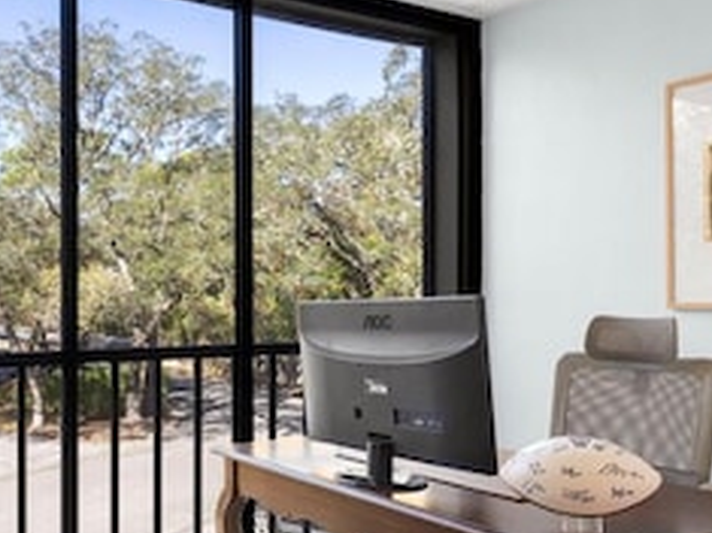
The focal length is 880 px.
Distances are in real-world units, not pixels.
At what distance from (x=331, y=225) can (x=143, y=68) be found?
99 centimetres

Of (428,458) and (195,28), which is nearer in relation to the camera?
(428,458)

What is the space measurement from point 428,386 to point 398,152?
2010 millimetres

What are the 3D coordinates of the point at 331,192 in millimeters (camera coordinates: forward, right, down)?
(3613, -118, -294)

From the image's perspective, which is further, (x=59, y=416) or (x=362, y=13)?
(x=362, y=13)

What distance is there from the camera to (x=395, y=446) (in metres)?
2.09

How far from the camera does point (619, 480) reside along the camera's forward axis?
1.73m

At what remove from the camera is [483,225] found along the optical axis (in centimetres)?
396

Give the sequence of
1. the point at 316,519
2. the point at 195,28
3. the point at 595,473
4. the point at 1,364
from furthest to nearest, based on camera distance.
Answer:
the point at 195,28, the point at 1,364, the point at 316,519, the point at 595,473

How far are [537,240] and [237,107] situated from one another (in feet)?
4.39

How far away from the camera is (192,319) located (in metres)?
3.20

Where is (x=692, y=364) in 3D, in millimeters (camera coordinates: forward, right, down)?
(2706, 945, 291)

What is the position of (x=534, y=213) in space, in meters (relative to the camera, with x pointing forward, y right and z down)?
(3.75, 0.70, -0.21)

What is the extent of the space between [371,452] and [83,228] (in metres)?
1.35

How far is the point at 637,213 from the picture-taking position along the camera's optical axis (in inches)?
134

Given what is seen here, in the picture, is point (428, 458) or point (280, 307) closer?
point (428, 458)

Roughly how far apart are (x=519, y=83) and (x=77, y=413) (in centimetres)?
224

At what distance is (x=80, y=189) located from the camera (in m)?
2.89

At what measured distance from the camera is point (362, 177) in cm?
371

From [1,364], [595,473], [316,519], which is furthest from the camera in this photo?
[1,364]

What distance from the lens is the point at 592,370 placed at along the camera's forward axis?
289cm

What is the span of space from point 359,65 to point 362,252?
0.78 metres

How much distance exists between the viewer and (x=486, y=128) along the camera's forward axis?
397cm
